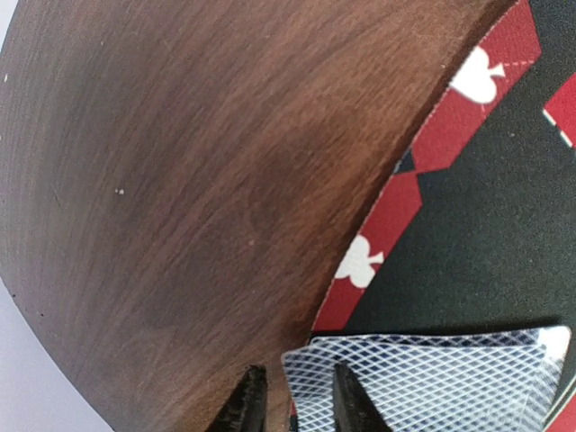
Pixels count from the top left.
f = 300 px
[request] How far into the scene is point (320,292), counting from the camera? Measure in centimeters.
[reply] 9.2 cm
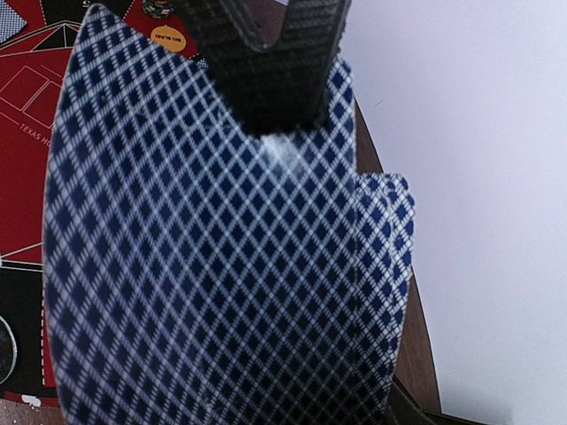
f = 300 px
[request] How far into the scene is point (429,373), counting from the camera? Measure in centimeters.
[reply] 44.9 cm
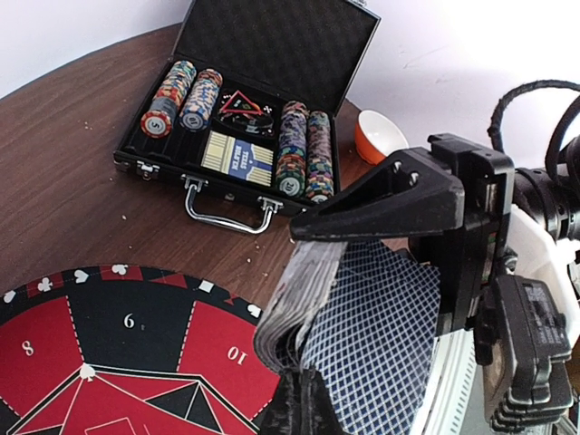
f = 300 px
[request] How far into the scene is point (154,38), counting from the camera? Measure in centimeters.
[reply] 44.8 cm
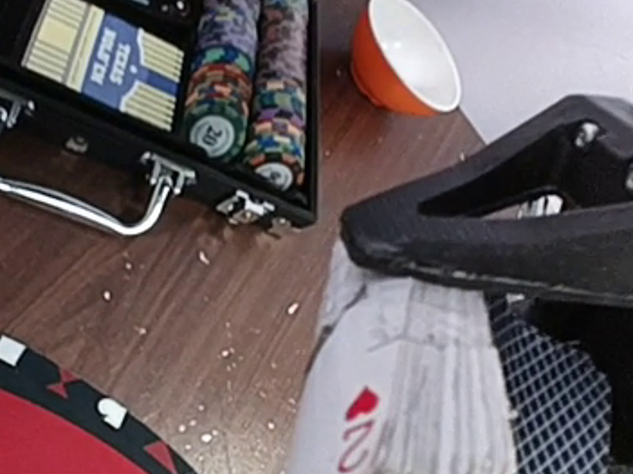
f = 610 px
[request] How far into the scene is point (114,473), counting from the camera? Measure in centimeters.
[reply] 25.8 cm
